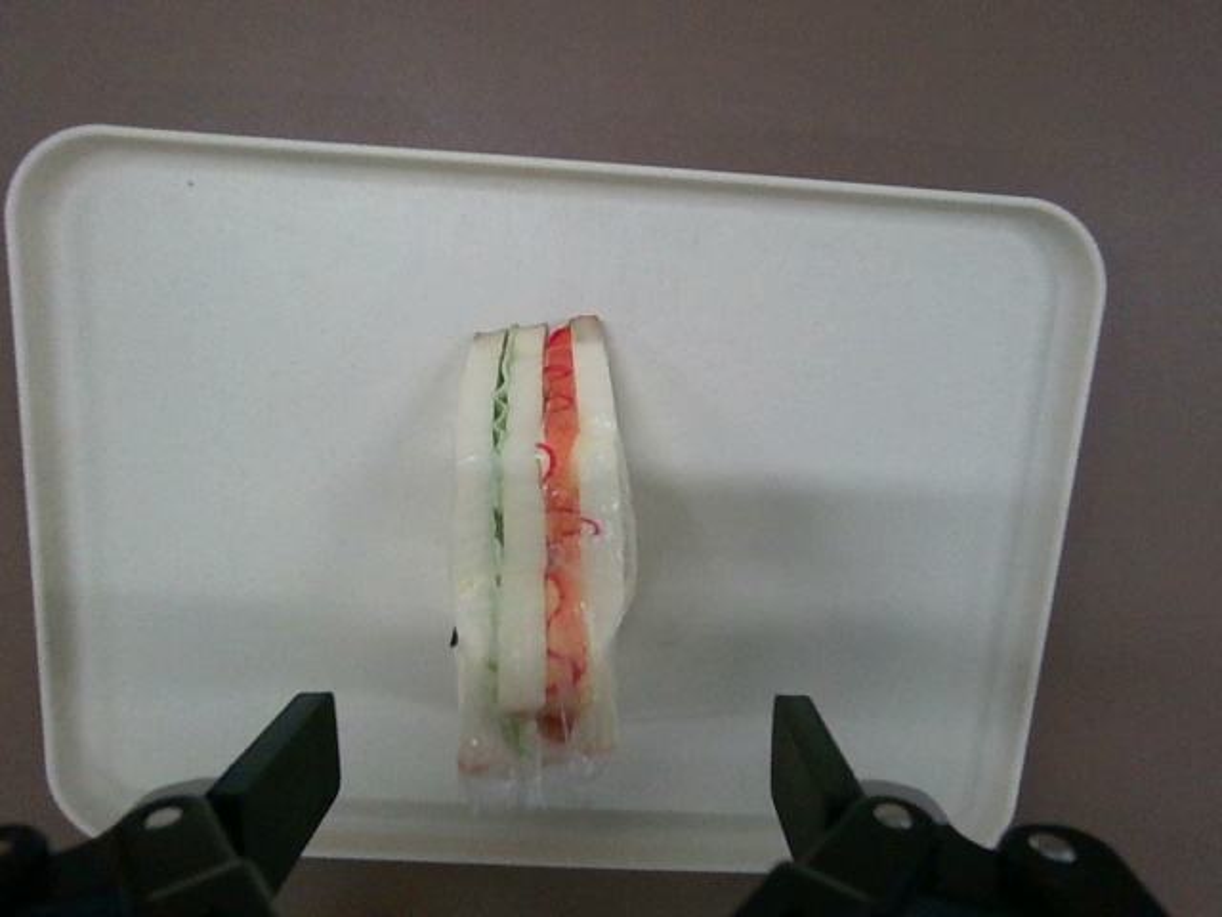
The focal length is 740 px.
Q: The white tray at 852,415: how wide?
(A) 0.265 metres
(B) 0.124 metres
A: (A)
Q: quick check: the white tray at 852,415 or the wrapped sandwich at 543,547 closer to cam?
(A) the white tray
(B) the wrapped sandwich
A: (B)
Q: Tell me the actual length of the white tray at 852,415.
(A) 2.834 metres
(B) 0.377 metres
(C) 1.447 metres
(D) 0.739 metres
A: (B)
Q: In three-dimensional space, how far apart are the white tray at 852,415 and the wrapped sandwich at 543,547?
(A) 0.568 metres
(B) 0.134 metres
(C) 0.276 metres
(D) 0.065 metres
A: (B)
